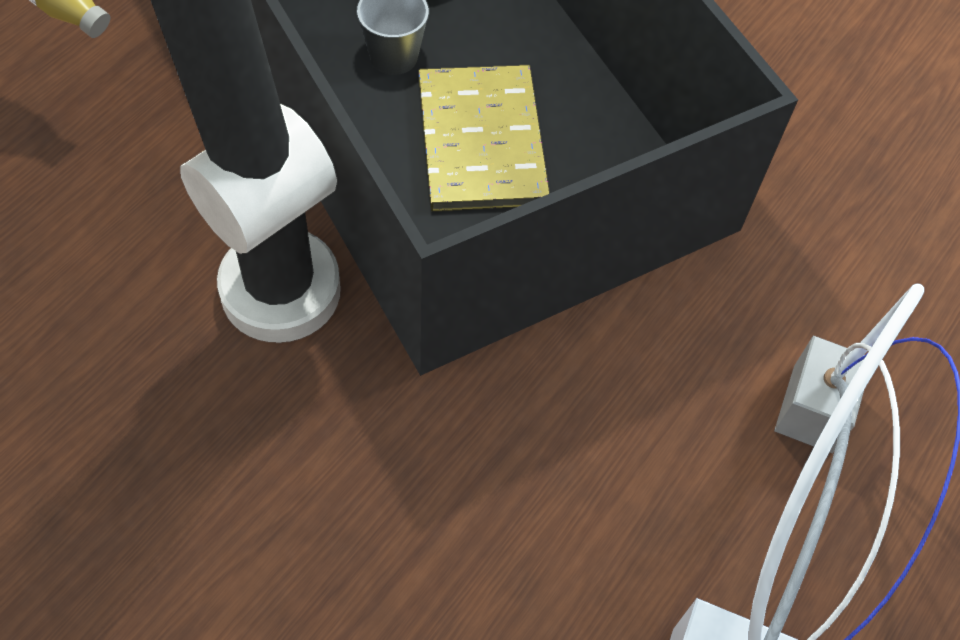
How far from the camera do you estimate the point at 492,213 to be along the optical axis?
1.266 metres

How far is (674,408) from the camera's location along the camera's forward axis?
1.161m

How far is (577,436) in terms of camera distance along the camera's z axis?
44.89 inches

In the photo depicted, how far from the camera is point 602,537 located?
1089 millimetres

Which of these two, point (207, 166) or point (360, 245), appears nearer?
point (207, 166)

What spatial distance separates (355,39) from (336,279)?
0.361 metres

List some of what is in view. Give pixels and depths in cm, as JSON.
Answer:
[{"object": "cup", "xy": [393, 21], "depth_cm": 136.2}]

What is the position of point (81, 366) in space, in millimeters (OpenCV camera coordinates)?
(-401, 47, 1151)

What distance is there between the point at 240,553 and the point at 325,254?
31.8cm

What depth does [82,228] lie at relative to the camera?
1232 mm

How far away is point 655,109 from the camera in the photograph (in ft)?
4.319

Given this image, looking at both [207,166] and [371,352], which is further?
[371,352]

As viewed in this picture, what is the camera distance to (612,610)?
1.055 m

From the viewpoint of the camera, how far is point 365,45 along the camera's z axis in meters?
1.378

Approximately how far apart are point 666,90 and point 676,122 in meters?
0.037

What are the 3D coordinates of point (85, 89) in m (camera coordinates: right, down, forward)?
(-0.458, -0.267, 1.327)

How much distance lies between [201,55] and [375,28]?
0.511m
